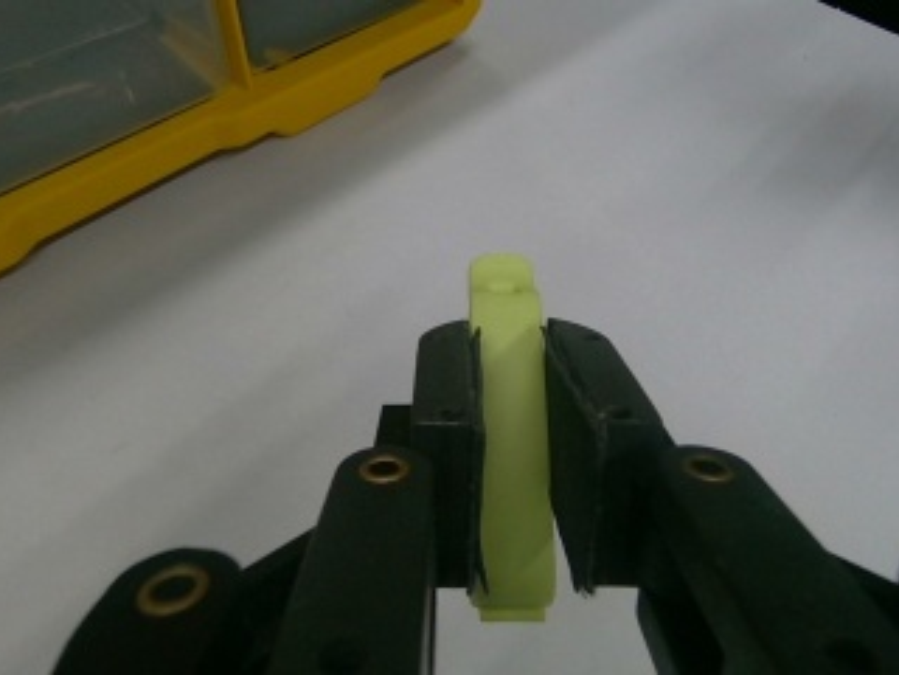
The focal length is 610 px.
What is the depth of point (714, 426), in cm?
20.5
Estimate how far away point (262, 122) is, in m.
0.251
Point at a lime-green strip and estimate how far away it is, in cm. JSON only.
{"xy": [504, 296], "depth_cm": 9.5}
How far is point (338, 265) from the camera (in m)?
0.230
